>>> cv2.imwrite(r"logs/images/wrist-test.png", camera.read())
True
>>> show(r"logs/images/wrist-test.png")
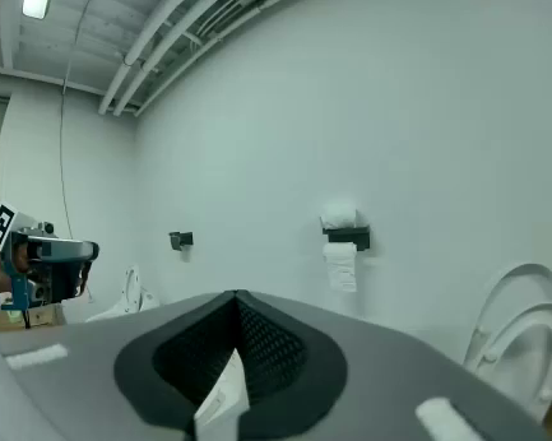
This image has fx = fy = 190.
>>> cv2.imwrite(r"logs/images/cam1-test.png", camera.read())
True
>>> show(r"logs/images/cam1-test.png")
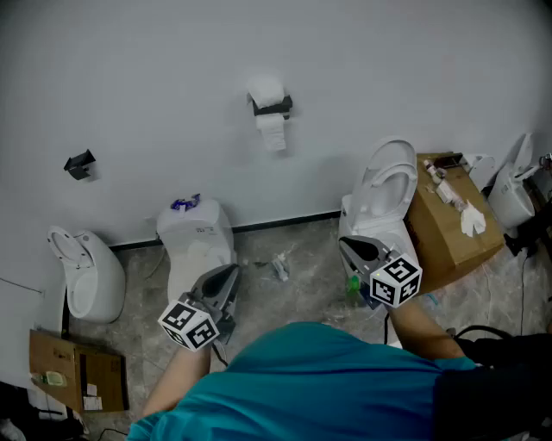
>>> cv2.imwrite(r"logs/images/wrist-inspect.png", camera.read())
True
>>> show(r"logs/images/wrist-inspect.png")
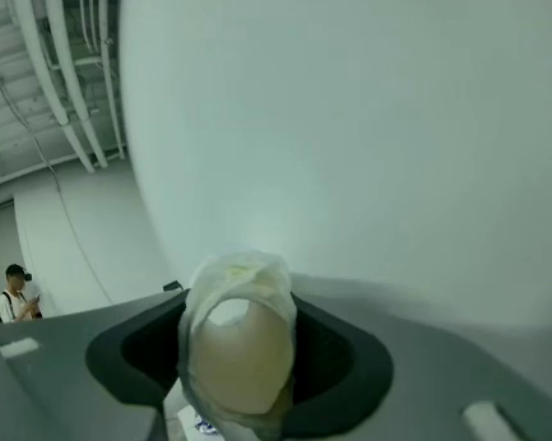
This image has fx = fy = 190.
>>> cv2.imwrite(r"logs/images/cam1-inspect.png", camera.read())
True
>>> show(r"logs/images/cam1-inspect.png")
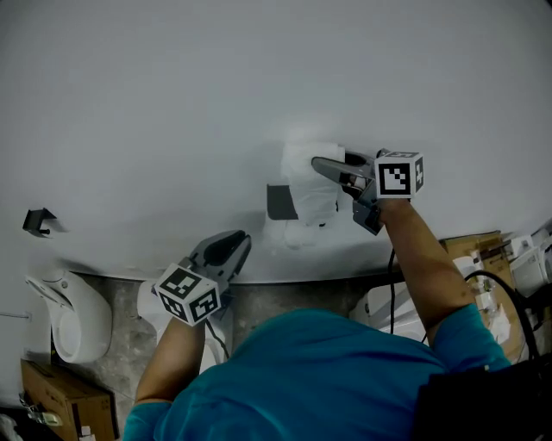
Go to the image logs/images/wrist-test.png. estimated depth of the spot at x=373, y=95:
0.690m
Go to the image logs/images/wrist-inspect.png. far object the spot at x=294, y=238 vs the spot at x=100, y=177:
the spot at x=100, y=177
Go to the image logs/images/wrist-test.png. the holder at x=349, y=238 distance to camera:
0.773m
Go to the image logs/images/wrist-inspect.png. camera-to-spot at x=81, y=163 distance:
1.531m
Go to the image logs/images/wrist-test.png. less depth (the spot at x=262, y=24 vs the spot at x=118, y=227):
the spot at x=262, y=24
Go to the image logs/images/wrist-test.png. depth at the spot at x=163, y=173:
1.503m
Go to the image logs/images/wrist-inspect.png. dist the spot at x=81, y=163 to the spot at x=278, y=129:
2.764m
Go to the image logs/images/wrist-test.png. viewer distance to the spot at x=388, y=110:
0.670m
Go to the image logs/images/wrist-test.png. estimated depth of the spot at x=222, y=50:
1.088m
